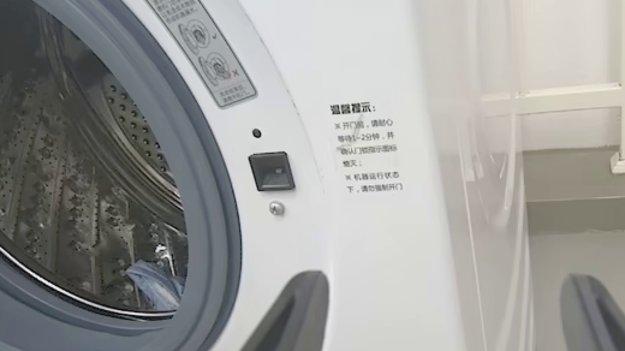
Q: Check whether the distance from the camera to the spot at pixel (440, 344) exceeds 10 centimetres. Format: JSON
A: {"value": true}
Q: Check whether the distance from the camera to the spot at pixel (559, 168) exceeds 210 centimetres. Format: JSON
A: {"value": false}
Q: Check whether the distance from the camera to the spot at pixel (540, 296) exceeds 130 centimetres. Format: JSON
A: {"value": false}
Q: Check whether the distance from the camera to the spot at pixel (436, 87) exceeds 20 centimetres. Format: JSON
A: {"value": true}
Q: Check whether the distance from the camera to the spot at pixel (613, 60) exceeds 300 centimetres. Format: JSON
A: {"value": false}
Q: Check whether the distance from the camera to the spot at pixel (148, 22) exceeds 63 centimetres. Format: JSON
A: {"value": false}
